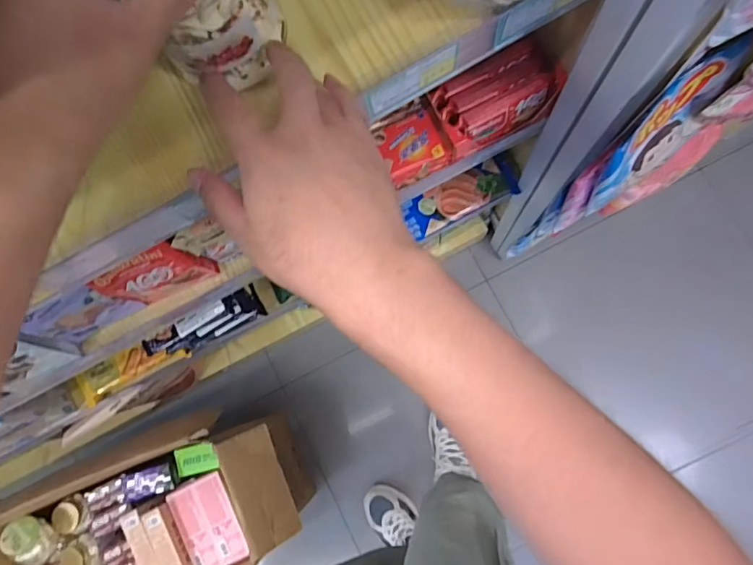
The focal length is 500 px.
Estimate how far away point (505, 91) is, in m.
0.53
